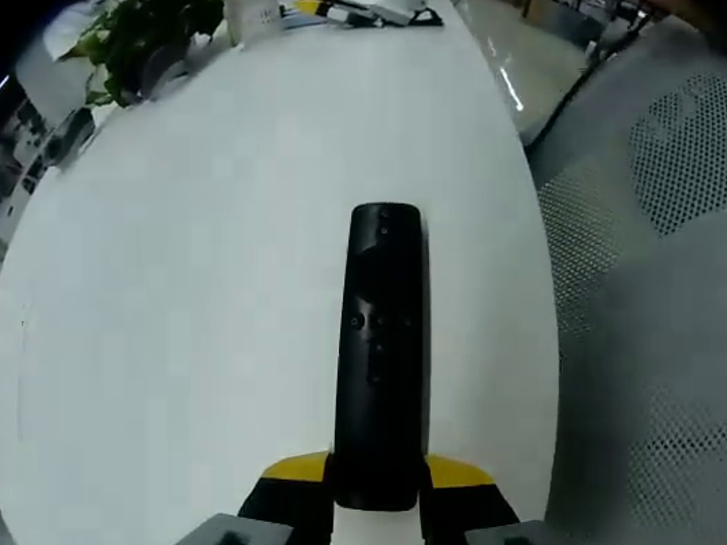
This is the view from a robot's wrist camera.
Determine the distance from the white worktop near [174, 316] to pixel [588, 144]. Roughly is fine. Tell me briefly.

approx 294mm

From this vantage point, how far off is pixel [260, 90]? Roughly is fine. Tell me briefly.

258mm from the camera.

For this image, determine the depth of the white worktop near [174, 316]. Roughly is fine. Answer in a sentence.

The depth is 152mm.

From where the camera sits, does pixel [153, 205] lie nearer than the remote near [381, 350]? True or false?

False.

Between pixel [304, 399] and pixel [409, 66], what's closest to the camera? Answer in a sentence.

Pixel [304, 399] is in front.

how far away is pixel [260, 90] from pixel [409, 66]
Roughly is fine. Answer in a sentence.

They're about 162mm apart.

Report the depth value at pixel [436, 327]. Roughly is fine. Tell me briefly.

138mm or so.

